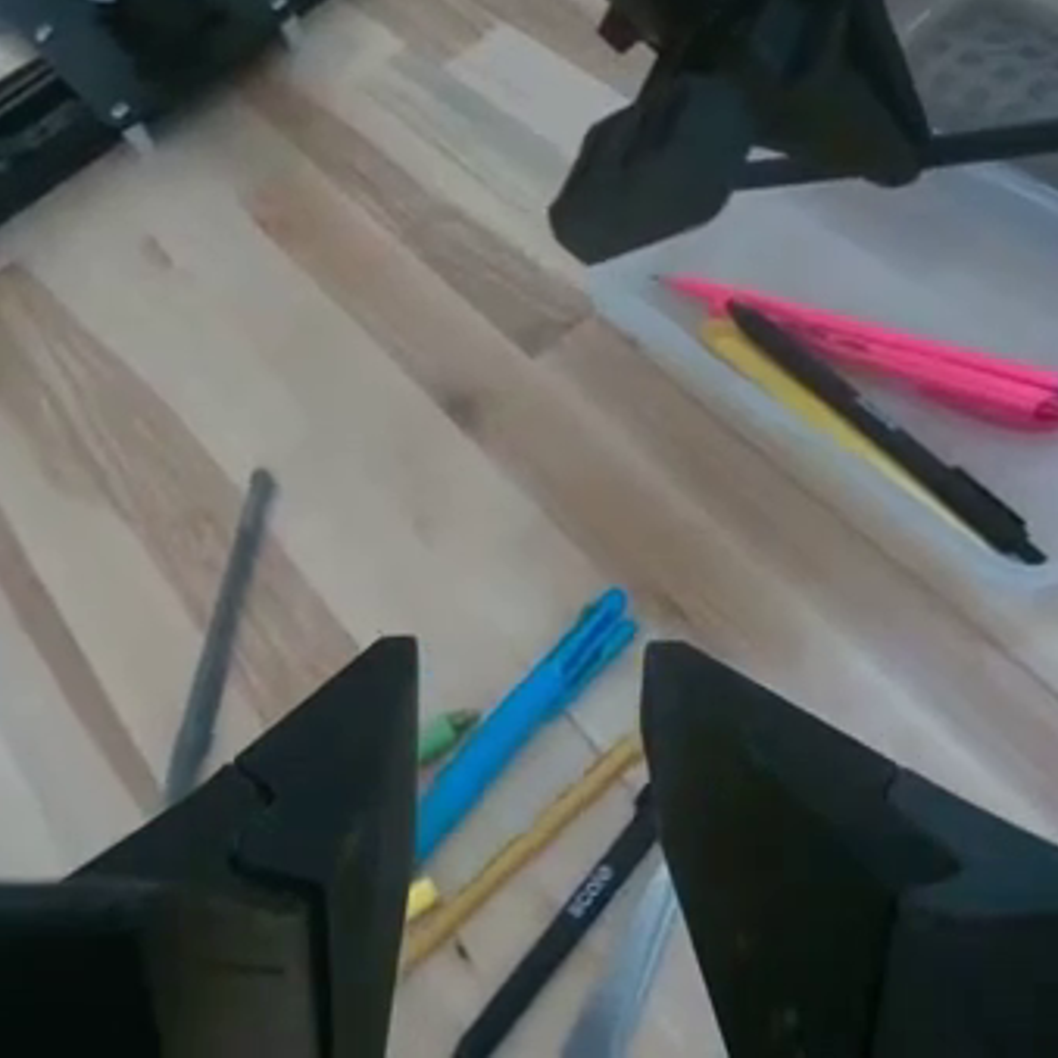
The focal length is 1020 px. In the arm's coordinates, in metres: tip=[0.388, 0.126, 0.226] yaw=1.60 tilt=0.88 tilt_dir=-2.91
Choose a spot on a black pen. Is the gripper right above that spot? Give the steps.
Black pen: at (631, 844)
Going straight down, the gripper lands at: (646, 921)
Gap right in the picture ~ -0.002 m
Gap up in the picture ~ 0.023 m
Picture right, in the arm's axes = (cos(yaw), sin(yaw)) = (cos(1.60), sin(1.60)) = (-0.029, 1.000)
Picture up, in the arm's axes = (-sin(yaw), cos(yaw)) = (-1.000, -0.029)
Move = gap right * picture right + gap up * picture up = -0.002 * (-0.029, 1.000) + 0.023 * (-1.000, -0.029) = (-0.023, -0.003) m
Target = tip + move = (0.388, 0.126) + (-0.023, -0.003) = (0.365, 0.123) m
Length of the move = sqrt((-0.023)**2 + (-0.003)**2) = 0.023 m
Lined up (within 0.02 m)? 0.023 >= 0.02, so no
